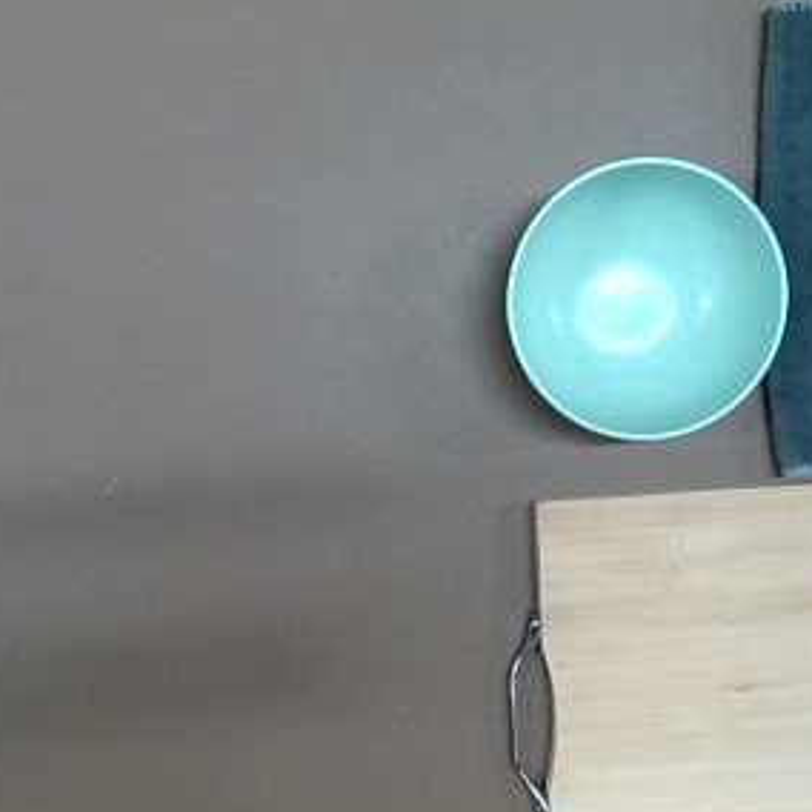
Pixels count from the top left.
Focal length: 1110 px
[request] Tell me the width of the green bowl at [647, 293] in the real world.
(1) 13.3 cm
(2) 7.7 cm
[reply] 1
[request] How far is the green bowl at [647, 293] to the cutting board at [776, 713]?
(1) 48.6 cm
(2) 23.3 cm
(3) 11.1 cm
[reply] 2
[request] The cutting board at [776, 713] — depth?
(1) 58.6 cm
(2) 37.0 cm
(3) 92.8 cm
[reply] 1
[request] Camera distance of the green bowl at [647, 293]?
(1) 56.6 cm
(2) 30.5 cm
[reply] 1
